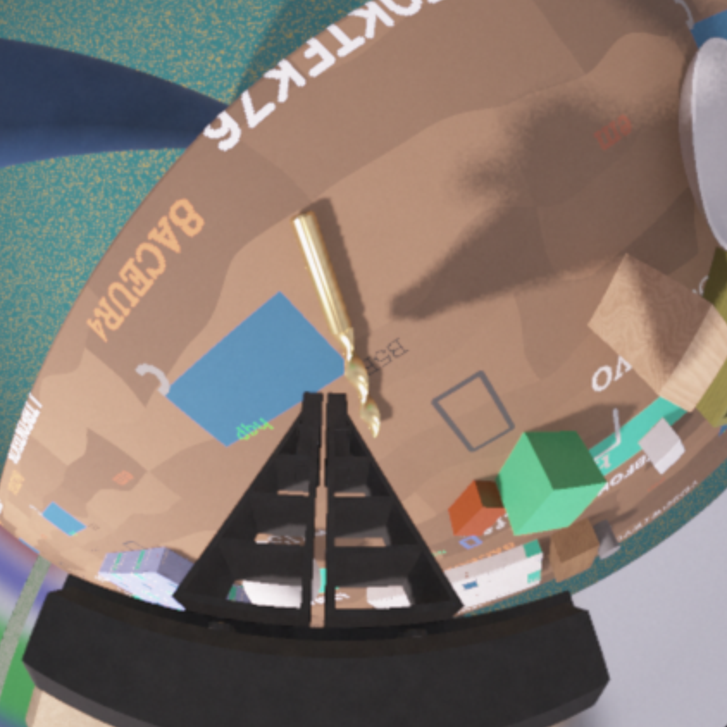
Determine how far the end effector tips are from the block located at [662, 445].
~29.1 cm

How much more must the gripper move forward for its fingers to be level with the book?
~2.6 cm

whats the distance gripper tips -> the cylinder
~39.6 cm

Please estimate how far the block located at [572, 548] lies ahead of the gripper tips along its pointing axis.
~1.4 cm

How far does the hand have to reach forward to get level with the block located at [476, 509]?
~2.0 cm

